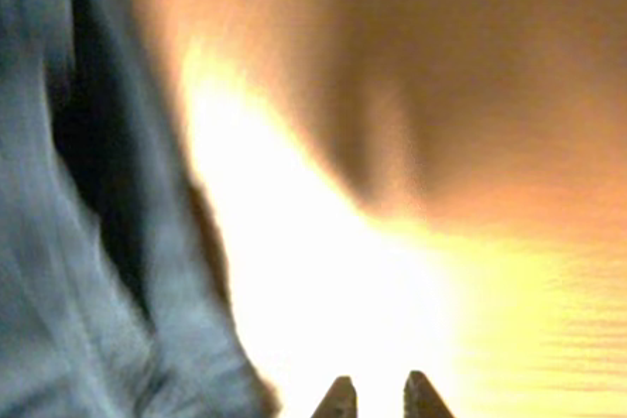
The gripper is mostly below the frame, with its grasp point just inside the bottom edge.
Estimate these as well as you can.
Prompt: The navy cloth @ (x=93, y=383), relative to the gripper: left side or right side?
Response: Left for the navy cloth @ (x=93, y=383).

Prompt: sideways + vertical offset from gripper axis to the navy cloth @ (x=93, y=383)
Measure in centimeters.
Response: The gripper should go 9cm left and 3cm down.

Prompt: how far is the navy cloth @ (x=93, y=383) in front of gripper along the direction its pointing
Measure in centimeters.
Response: Roughly 4cm.

